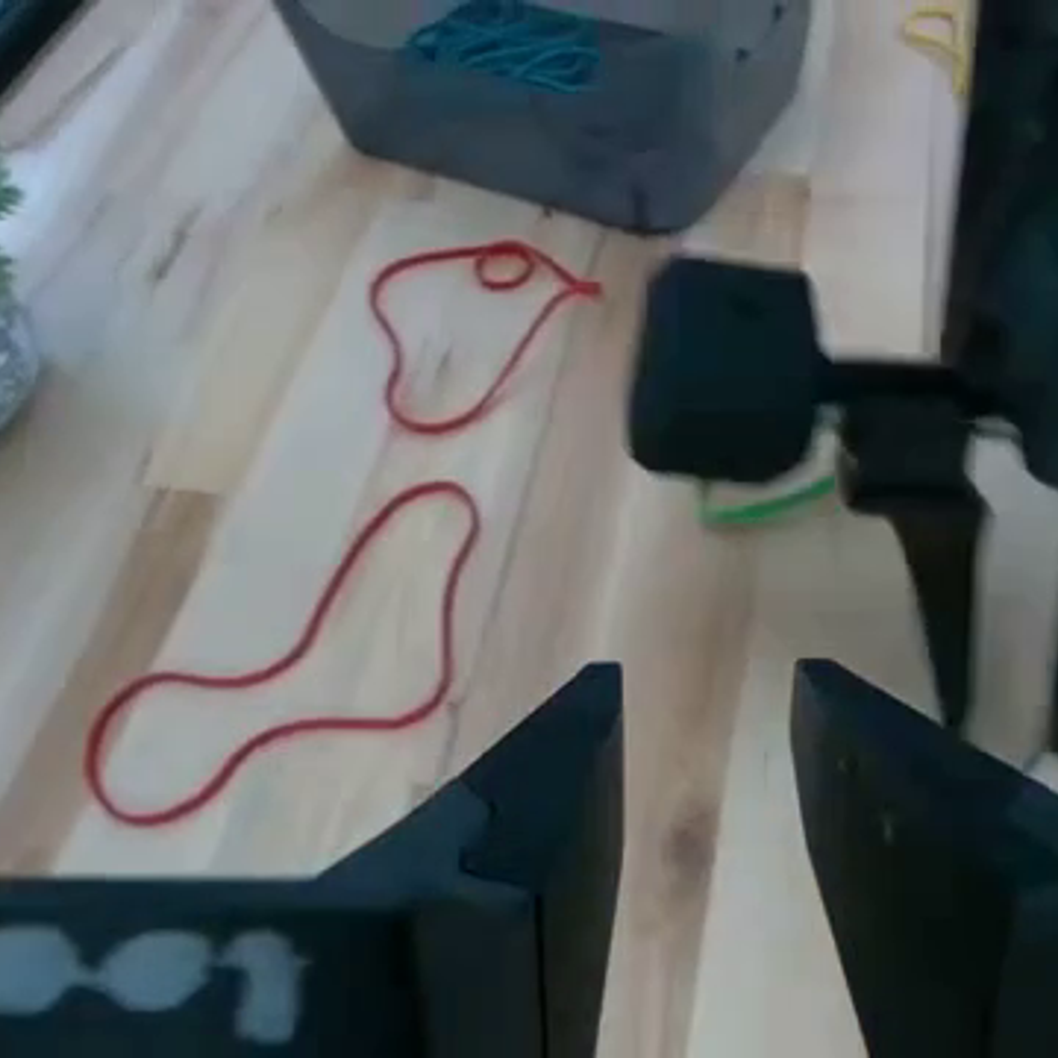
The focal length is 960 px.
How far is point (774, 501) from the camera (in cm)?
29.5
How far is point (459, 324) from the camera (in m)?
0.35
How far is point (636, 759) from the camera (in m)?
0.26
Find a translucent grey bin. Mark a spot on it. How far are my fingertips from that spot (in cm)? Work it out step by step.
Where the fingertips would meet: pixel (717, 706), depth ~ 11.0 cm
Translucent grey bin: pixel (586, 104), depth ~ 32.4 cm
Forward = object depth - fingertip depth = 32.4 - 11.0 = 21.4 cm
Right of the fingertips ~ -2.5 cm
Down from the fingertips ~ -16.8 cm
Straight-line distance = sqrt(forward**2 + right**2 + down**2) = sqrt(21.4**2 + (-2.5)**2 + (-16.8)**2) = 27.3 cm
